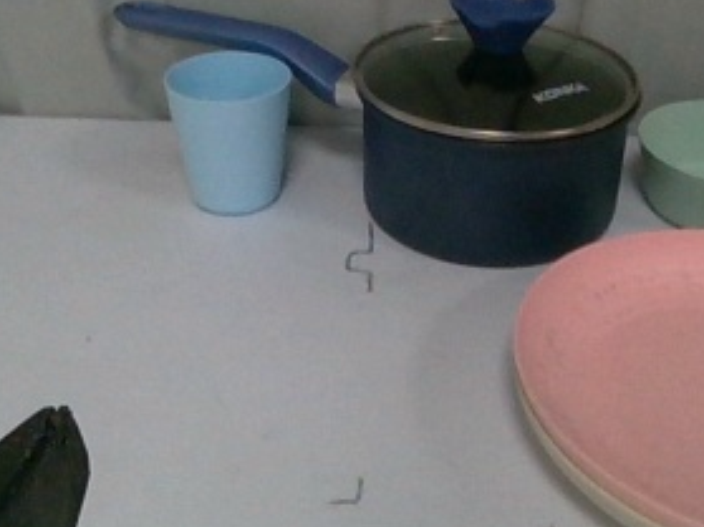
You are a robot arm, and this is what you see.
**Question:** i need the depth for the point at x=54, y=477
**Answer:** 9.5cm

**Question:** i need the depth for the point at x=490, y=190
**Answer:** 54.6cm

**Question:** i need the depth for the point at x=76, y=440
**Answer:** 10.3cm

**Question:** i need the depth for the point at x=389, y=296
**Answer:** 55.8cm

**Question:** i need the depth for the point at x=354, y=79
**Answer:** 58.5cm

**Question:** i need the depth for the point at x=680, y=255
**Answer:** 54.2cm

